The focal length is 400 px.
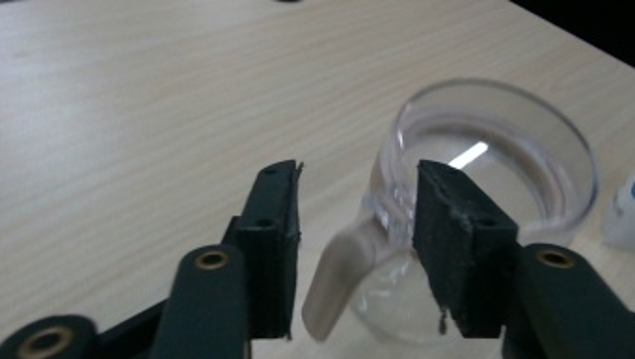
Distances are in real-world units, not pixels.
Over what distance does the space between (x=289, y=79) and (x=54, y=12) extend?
0.716 feet

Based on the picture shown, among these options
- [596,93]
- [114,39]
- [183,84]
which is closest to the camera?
[183,84]

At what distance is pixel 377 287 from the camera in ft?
0.72

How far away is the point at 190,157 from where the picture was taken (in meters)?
0.26

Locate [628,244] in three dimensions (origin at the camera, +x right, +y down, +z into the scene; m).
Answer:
(0.198, 0.041, 0.253)

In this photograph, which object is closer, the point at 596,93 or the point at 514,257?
the point at 514,257

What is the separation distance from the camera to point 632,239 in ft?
0.82

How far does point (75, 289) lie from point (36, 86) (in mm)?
168

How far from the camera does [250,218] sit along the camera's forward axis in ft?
0.25

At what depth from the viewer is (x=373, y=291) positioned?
0.719 feet

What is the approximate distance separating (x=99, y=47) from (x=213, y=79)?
98mm

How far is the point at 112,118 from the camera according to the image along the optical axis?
0.906 ft

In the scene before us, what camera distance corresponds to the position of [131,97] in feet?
0.96

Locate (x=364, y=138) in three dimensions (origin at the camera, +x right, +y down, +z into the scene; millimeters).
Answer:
(34, -30, 297)

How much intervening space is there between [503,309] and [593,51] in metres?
0.47

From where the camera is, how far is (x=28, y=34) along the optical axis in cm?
32.3

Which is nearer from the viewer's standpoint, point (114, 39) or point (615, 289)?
point (615, 289)

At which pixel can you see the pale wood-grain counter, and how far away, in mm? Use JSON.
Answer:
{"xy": [118, 108], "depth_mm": 283}
